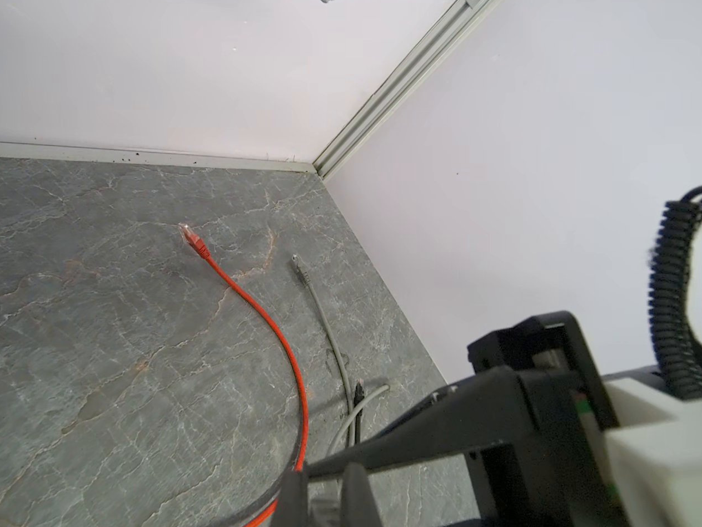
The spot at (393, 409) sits fifty-one centimetres from the camera.
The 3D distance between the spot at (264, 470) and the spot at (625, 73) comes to sixty-six centimetres.
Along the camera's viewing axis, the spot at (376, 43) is fifty-nine centimetres out.
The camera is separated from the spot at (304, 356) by forty-four centimetres.
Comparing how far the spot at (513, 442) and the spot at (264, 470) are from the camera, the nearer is the spot at (513, 442).
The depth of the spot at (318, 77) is fifty-six centimetres.
